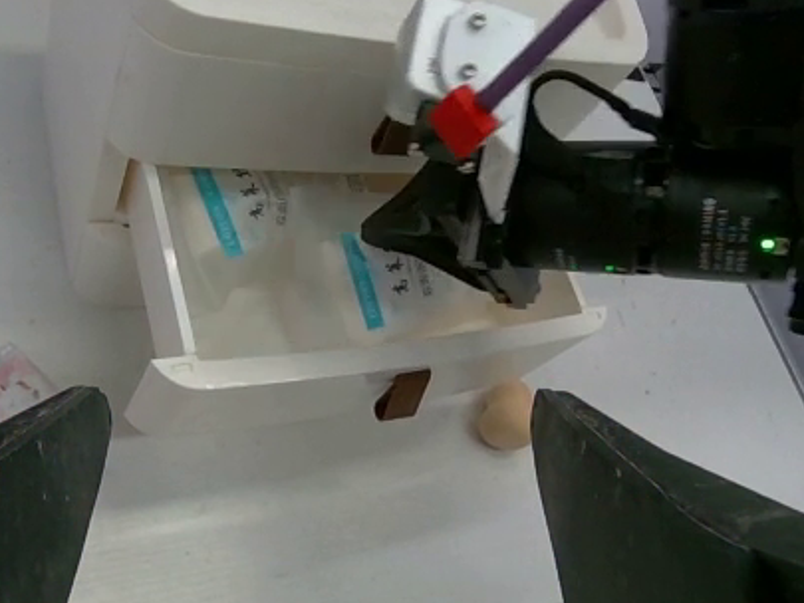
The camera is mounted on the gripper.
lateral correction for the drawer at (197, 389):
Left 59 millimeters
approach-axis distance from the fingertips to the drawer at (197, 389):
108 millimeters
